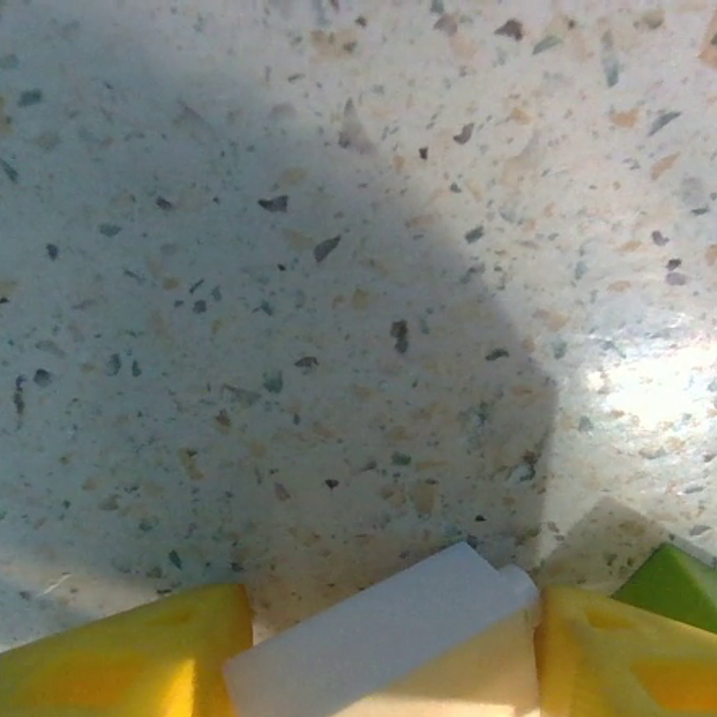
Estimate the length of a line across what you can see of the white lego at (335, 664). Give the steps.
Actual size: about 4.2 cm
Opposite edges: (226, 667), (532, 659)
Apparent size = sqrt((532 - 226)^2 + (667 - 659)^2) = 306 px
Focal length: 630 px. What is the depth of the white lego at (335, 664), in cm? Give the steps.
Distance from the camera = focal length * actual size / apparent size = 630 * 4.2 / 306 = 8.6 cm
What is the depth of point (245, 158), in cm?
6.9
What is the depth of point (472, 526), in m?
0.09
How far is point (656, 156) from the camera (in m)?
0.07
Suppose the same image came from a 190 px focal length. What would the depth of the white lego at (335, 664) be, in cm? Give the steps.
Distance from the camera = focal length * actual size / apparent size = 190 * 4.2 / 306 = 2.6 cm
